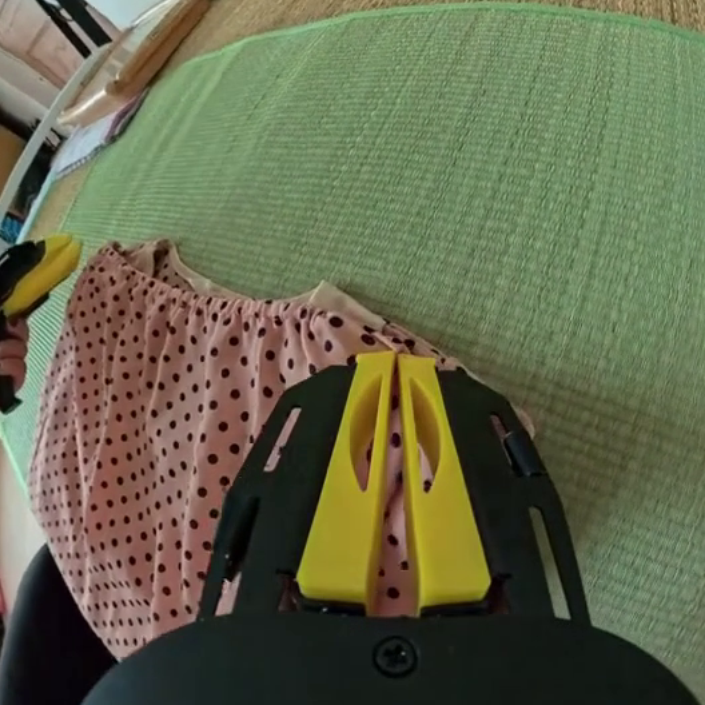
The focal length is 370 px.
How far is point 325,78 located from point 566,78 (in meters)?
0.25

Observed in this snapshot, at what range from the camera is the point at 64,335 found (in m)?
0.41

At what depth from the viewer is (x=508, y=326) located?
0.694ft

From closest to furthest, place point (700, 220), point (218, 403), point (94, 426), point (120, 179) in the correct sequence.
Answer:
1. point (700, 220)
2. point (218, 403)
3. point (94, 426)
4. point (120, 179)

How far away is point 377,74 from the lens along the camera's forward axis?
1.034ft

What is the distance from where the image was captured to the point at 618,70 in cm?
20.7

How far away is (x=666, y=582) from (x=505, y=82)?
378mm

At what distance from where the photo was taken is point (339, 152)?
12.14 inches

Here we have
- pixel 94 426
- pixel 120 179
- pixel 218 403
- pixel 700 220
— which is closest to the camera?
pixel 700 220

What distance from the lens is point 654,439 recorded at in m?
0.16

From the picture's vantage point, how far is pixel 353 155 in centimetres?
30.0

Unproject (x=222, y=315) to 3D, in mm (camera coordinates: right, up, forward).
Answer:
(-104, 30, 292)

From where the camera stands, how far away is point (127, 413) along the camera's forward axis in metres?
0.34

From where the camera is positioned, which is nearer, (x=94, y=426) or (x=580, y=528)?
(x=580, y=528)

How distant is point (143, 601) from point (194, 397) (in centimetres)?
19.8

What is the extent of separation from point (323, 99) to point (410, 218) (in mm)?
195

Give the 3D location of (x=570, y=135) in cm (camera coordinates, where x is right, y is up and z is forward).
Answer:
(15.4, 16.2, 21.8)

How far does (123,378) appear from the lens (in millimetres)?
347

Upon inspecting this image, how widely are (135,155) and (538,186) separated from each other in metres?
0.61

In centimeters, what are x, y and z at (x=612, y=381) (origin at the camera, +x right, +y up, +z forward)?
(14.4, -1.5, 17.6)

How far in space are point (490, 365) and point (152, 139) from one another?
60.6 centimetres

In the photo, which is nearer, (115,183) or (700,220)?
(700,220)

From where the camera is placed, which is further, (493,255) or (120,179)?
(120,179)
